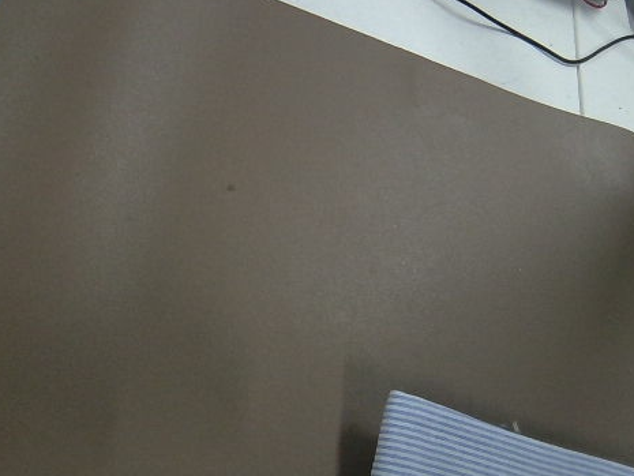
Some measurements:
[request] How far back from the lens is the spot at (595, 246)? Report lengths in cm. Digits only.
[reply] 33.6
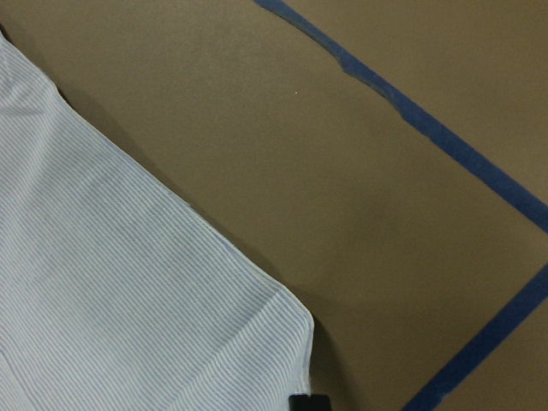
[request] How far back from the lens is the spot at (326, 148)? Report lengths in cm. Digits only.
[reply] 21.2
